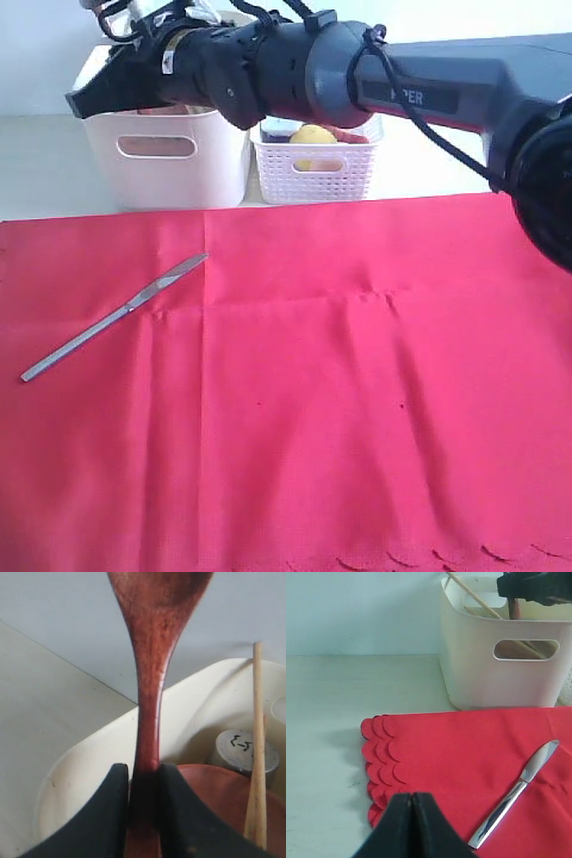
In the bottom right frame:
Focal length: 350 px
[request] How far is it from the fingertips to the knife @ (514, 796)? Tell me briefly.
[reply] Distance from the fingertips to the knife @ (514, 796): 25.6 cm.
